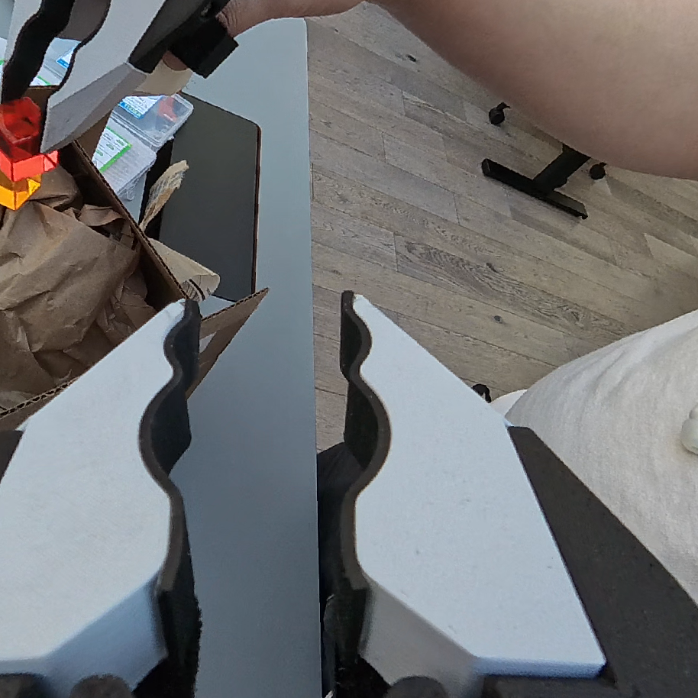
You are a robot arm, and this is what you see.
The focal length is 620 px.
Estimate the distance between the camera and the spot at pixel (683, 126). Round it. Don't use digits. Thirty-seven centimetres.
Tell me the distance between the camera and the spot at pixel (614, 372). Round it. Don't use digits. Thirty-five centimetres.
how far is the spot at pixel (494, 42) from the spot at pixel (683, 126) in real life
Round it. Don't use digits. Twelve centimetres.
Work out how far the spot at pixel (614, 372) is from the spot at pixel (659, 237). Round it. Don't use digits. Three hundred nineteen centimetres.
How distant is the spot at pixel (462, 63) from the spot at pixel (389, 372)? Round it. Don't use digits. Thirty centimetres.
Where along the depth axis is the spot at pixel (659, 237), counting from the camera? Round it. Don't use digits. Three hundred twenty-one centimetres.
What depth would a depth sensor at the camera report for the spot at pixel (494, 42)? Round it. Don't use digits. Thirty-four centimetres.
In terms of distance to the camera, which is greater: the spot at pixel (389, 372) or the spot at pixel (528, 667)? The spot at pixel (389, 372).
